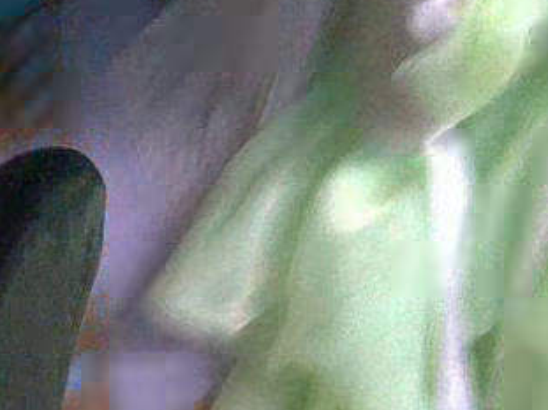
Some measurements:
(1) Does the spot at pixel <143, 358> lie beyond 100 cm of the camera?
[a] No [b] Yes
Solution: a
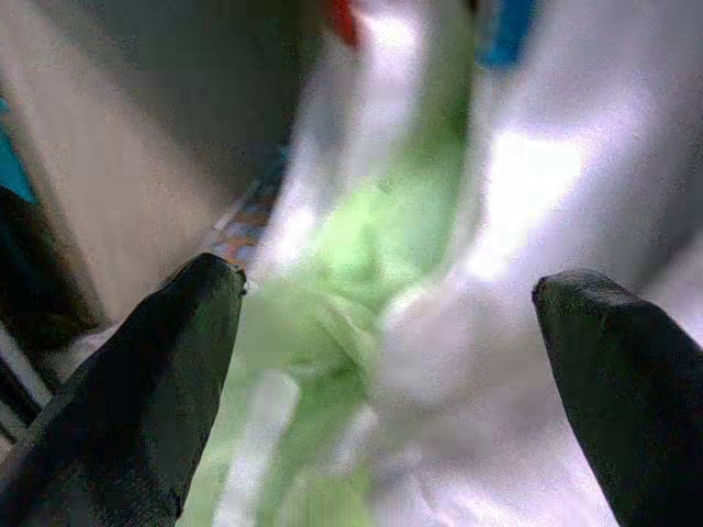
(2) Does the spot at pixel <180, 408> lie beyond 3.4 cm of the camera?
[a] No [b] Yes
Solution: b
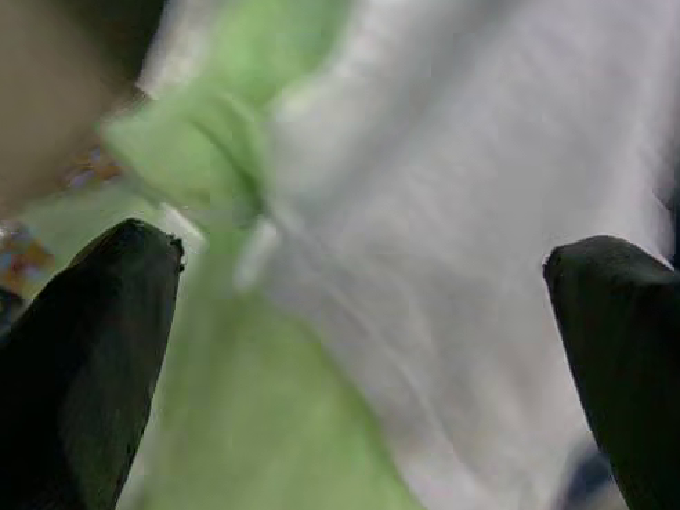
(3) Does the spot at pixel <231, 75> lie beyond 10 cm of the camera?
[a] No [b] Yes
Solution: b
